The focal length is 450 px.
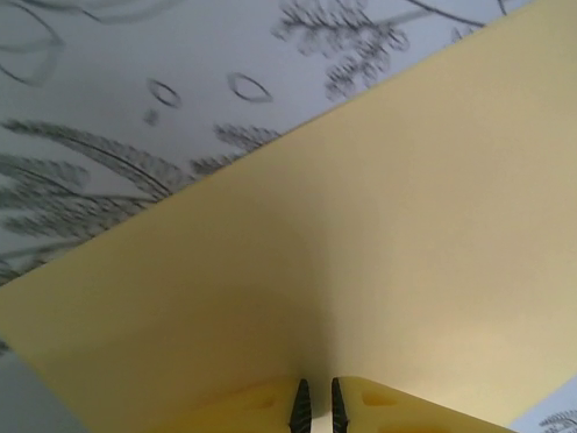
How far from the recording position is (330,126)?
0.267ft

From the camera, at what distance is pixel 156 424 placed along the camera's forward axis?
0.273ft

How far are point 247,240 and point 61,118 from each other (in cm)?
3.4

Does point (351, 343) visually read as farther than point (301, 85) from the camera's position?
Yes

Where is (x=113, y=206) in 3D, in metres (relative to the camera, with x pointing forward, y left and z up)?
(0.070, 0.027, 0.001)

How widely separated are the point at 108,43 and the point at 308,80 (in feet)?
0.102

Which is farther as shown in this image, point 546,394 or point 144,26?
point 546,394

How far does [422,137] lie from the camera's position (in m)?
0.093

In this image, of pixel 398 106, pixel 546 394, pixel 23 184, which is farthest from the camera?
pixel 546 394

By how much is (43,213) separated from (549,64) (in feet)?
0.343

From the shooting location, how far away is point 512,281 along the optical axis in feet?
0.374

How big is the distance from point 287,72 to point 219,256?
0.109ft

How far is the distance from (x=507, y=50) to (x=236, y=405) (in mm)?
87

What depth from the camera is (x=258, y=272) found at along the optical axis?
84 mm

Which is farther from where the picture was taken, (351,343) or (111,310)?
(351,343)

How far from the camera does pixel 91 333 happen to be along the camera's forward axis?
7.4 cm

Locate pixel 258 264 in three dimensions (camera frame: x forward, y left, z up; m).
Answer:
(0.084, 0.005, -0.009)

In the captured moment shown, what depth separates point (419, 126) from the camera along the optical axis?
0.091 m

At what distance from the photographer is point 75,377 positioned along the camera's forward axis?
7.5 centimetres

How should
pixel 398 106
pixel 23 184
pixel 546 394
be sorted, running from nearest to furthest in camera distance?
1. pixel 23 184
2. pixel 398 106
3. pixel 546 394

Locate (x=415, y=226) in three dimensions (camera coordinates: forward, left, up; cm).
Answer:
(9.8, -2.8, -0.2)

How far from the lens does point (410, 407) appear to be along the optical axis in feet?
0.237

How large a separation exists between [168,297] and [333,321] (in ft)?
0.118
